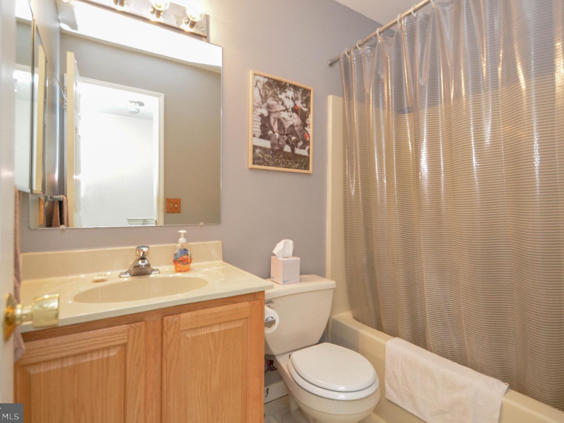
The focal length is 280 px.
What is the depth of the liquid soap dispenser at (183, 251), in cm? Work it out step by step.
Endpoints: (182, 230), (182, 272)
True size ≈ 18.5 cm
Size in pixels = 272 - 230 = 42 px
Distance from the camera = focal length × true size / size in pixels = 280 × 18.5 / 42 = 123.3 cm
